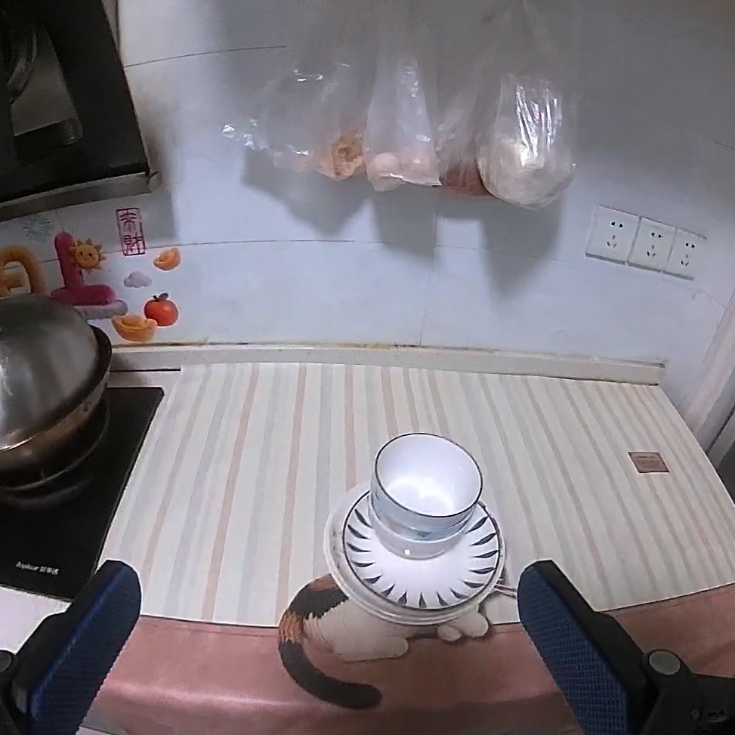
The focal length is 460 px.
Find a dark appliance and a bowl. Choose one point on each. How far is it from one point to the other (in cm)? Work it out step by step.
Dark appliance: at (40, 544), depth ≈ 52.1 cm
Bowl: at (426, 486), depth ≈ 50.6 cm
Offset across the image ≈ 49.9 cm
Depth offset = 52.1 − 50.6 = 1.5 cm
Distance = √(offset across the image² + depth offset²) = √(49.9² + 1.5²) = 49.9 cm
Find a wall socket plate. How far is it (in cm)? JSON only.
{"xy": [653, 244], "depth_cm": 60.8}
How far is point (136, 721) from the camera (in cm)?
44.3
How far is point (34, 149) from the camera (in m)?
0.454
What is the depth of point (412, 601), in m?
0.460
